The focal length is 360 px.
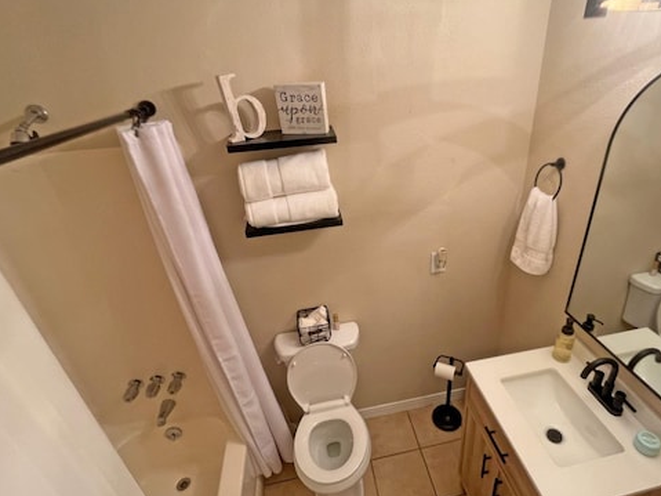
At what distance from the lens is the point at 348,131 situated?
4.80 feet

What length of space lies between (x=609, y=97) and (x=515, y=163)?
1.61 feet

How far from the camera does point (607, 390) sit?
1138 mm

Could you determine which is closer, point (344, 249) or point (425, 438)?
point (344, 249)

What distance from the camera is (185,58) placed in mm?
1303

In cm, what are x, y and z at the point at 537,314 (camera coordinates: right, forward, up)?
(102, 165, -33)

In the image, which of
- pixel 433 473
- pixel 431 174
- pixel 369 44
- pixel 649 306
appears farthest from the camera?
pixel 433 473

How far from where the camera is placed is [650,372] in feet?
3.43

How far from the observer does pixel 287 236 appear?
1.62 meters

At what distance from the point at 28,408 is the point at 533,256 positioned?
1.66 m

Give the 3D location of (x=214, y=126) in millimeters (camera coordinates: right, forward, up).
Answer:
(-414, 1404, 445)

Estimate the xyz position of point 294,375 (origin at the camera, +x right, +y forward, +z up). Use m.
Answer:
(-0.16, 1.79, -0.63)

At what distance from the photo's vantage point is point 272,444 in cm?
183

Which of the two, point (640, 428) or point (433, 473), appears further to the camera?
point (433, 473)

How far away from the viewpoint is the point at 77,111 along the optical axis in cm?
133

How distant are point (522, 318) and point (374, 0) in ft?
5.23

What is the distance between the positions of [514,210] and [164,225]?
1.53 m

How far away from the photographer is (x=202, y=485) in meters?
1.86

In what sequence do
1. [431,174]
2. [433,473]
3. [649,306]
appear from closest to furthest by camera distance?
1. [649,306]
2. [431,174]
3. [433,473]

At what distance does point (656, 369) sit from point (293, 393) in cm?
149

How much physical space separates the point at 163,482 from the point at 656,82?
8.61 feet

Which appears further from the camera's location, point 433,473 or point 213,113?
point 433,473

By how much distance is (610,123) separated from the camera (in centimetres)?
114
